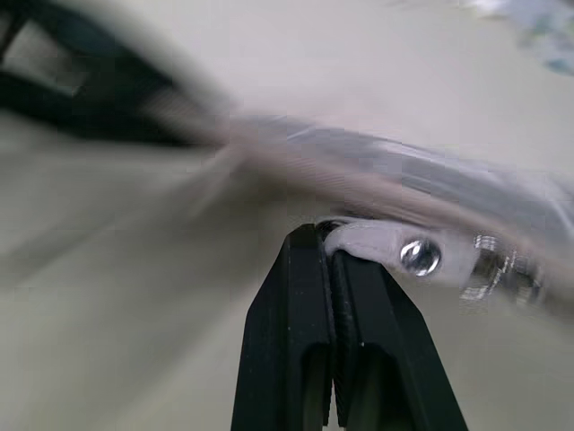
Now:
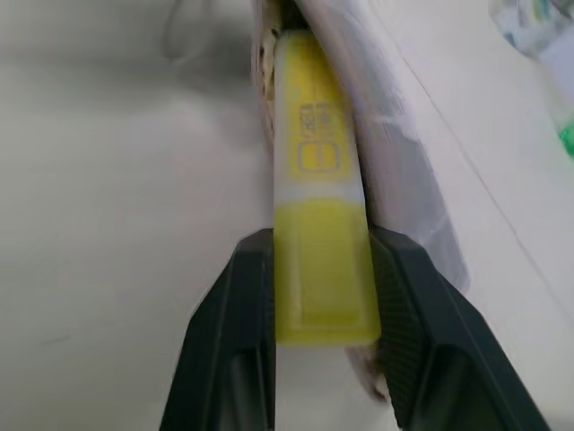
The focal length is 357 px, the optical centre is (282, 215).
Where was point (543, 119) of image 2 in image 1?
out of view
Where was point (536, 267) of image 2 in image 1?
out of view
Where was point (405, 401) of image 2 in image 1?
on the gripper
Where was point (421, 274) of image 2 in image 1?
on the gripper
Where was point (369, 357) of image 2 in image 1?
on the gripper
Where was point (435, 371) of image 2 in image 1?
on the gripper
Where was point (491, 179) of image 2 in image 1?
out of view
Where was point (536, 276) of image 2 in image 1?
out of view
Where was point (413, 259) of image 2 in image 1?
on the gripper
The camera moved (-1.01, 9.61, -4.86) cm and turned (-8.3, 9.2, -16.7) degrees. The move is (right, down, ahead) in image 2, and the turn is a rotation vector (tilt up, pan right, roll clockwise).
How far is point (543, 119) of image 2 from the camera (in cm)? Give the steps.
Match in image 1: out of view, so can't triangulate
Estimated depth ≈ 40.9 cm
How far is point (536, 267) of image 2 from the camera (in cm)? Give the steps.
Match in image 1: out of view, so can't triangulate
Estimated depth ≈ 24.9 cm
